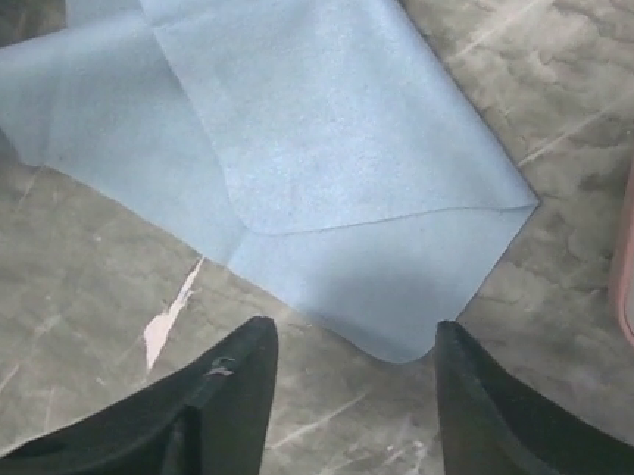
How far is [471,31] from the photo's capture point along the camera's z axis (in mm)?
139

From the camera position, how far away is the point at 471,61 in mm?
141

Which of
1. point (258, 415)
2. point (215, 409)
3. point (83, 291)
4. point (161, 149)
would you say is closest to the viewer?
point (215, 409)

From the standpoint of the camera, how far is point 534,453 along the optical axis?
68 millimetres

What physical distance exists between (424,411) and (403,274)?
1.53 inches

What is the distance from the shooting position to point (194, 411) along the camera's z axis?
8.9 cm

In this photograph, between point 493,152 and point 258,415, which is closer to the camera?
point 258,415

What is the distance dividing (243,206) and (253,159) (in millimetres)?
13

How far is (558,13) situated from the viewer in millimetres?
134

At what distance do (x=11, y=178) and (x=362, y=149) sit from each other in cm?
9.9

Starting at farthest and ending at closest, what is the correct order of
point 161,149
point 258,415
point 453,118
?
point 161,149 → point 453,118 → point 258,415

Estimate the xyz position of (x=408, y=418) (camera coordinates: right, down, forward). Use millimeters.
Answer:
(25, 49, 170)

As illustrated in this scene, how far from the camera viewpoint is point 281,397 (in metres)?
0.179

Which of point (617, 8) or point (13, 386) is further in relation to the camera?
point (13, 386)

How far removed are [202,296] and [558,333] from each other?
3.69 inches

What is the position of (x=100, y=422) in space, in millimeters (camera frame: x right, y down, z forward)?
(-28, 25, 87)

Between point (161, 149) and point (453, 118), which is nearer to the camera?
point (453, 118)

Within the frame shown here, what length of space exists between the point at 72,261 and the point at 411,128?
102 millimetres

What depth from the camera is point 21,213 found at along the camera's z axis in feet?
0.606

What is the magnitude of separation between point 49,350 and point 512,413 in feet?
0.502

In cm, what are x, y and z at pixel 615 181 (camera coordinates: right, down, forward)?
(6.8, -1.3, 14.0)

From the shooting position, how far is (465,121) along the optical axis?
0.143m

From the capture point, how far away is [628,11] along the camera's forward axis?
130 mm
